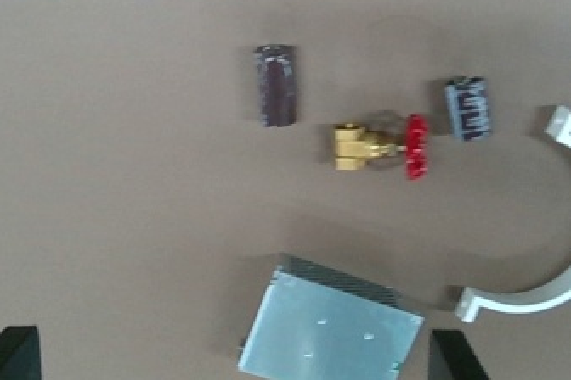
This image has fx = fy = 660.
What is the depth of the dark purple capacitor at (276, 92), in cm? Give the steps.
Physical span ~ 6.4 cm
Edge pixels: (274, 44), (279, 125)
Apparent span = sqrt((279 - 274)**2 + (125 - 44)**2) = 81 px
Distance = focal length * physical span / apparent span = 660 * 6.4 / 81 = 52.1 cm
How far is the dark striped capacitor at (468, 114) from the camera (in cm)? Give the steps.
Physical span ~ 5.0 cm
Edge pixels: (465, 78), (471, 140)
Apparent span = sqrt((471 - 465)**2 + (140 - 78)**2) = 62 px
Distance = focal length * physical span / apparent span = 660 * 5.0 / 62 = 53.2 cm
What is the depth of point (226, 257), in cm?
57.2
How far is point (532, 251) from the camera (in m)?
0.57
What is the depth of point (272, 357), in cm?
55.2
